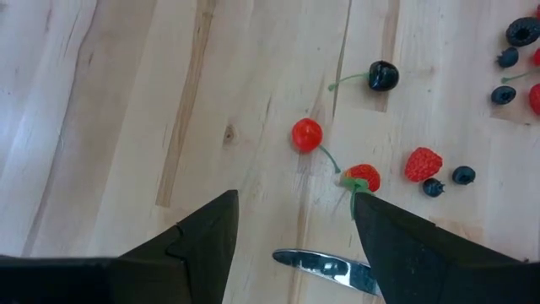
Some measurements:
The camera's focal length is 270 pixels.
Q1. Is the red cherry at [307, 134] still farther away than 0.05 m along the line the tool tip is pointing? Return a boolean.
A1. True

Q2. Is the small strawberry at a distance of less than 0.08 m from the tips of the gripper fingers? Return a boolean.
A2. False

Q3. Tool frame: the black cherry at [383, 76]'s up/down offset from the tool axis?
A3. Up 0.040 m.

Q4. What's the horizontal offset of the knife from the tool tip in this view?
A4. Right 0.030 m.

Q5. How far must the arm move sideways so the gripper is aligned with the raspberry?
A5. Right 0.105 m.

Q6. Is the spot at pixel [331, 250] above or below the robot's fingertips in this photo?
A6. Below.

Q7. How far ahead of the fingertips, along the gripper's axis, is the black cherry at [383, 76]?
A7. 0.130 m.

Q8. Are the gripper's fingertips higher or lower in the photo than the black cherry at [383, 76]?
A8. Lower.

